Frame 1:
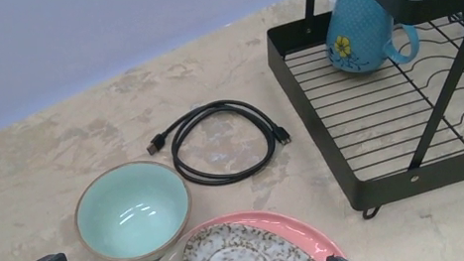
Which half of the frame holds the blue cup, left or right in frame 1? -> right
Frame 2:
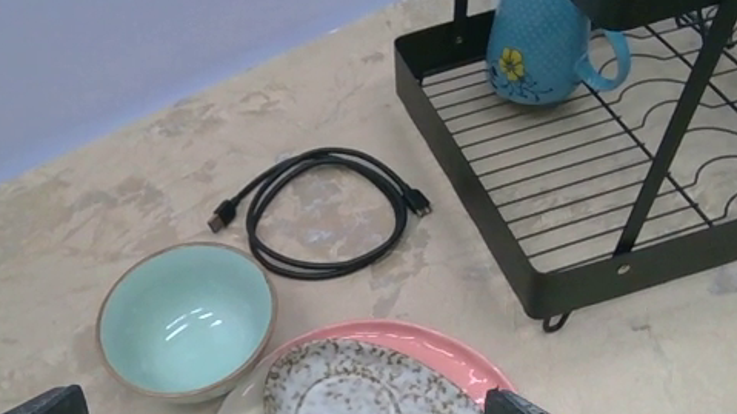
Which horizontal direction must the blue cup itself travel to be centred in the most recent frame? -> left
